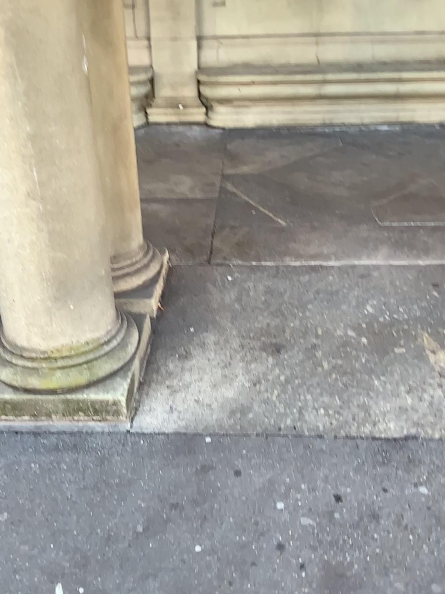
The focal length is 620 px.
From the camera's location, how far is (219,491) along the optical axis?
6.42 feet

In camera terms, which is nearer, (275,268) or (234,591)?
(234,591)

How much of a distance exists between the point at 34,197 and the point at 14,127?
221 mm

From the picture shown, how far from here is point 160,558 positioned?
69.5 inches

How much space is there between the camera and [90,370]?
223 cm

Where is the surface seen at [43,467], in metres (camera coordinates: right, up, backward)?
(-0.59, -0.57, -2.06)

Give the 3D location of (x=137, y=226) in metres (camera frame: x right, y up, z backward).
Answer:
(-0.39, 0.32, -2.84)

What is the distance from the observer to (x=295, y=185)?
173 inches

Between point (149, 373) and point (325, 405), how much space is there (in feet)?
2.29

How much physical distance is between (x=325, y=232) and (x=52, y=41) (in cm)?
219

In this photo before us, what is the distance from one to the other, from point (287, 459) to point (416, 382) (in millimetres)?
667

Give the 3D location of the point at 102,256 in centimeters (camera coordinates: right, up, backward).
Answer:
(-42, 14, -218)

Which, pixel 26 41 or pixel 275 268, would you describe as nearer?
pixel 26 41

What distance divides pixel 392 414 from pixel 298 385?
36cm

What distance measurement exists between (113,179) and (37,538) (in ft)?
4.22

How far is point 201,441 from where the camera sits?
7.05 feet

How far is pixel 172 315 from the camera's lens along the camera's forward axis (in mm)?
2853

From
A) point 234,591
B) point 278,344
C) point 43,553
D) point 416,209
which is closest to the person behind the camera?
point 234,591

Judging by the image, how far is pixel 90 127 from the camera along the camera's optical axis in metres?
1.99

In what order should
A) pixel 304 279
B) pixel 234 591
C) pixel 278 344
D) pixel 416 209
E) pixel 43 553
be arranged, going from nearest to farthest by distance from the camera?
pixel 234 591 → pixel 43 553 → pixel 278 344 → pixel 304 279 → pixel 416 209

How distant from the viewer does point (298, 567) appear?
1.73 m

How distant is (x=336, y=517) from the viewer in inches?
73.5

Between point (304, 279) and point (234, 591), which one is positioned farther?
point (304, 279)
